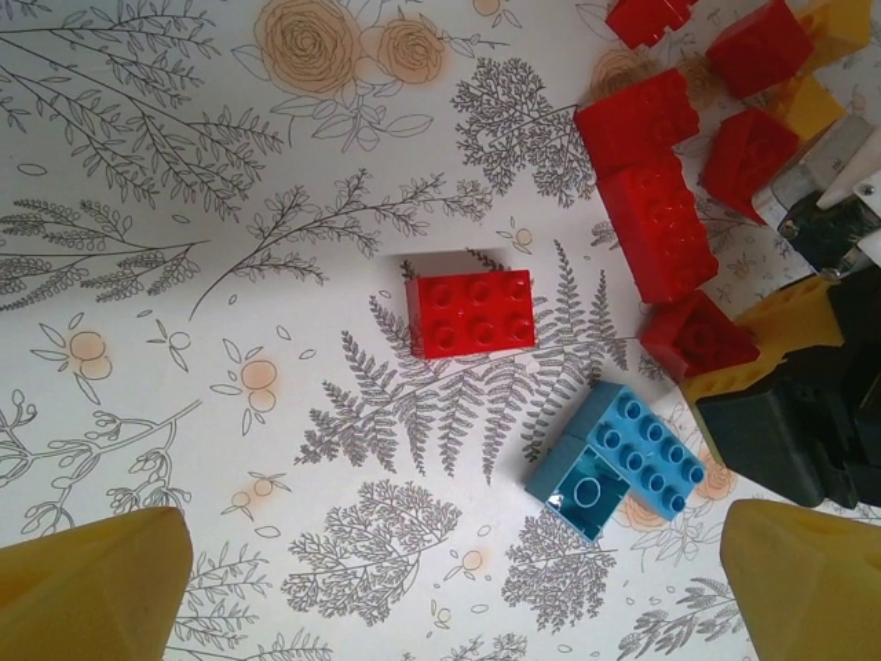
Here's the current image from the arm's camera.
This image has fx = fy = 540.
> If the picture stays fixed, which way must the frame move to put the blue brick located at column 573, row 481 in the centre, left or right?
right
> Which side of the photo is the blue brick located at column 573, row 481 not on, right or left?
left
